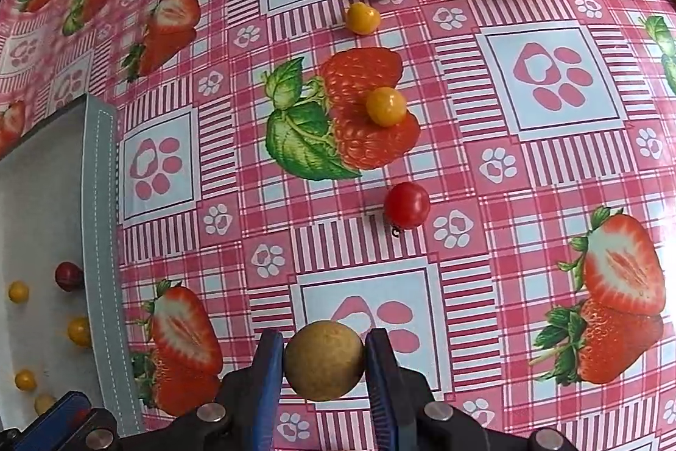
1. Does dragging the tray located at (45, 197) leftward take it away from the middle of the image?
yes
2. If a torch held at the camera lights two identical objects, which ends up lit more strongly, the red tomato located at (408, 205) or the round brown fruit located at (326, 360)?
the round brown fruit
